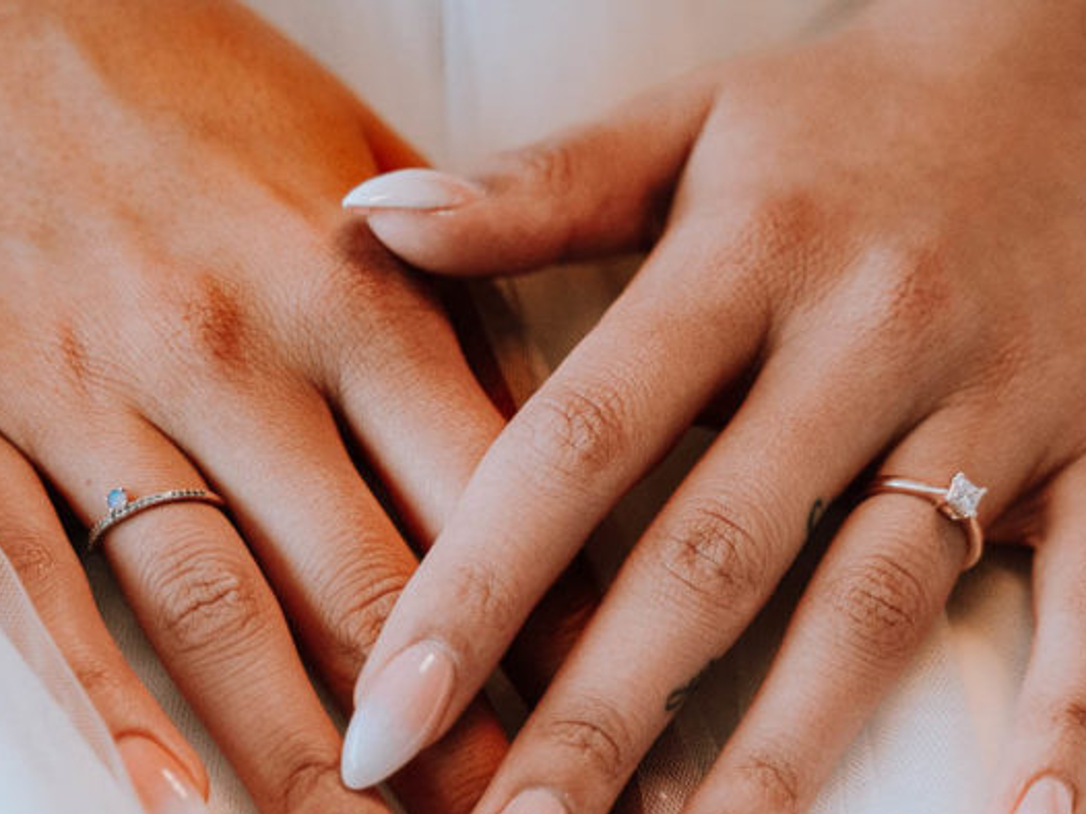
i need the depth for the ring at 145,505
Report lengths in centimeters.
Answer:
roughly 22.6 cm
